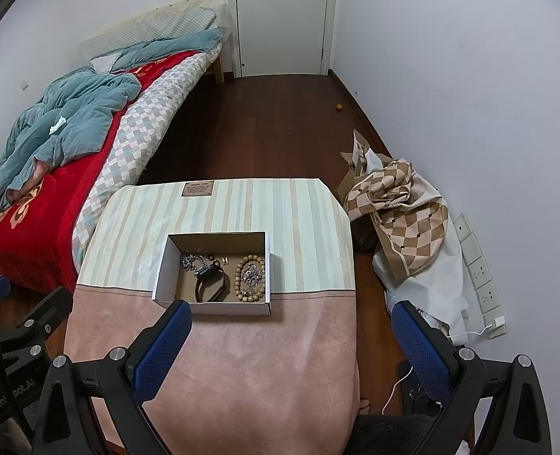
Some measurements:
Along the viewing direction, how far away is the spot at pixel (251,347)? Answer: 35.3 cm
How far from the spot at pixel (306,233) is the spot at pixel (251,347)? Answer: 24.0 cm
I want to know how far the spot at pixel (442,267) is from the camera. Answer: 68.4 cm
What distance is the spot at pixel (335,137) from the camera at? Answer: 143.0 cm
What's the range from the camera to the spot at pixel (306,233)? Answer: 47.4 cm
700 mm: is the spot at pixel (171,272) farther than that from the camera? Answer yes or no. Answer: No
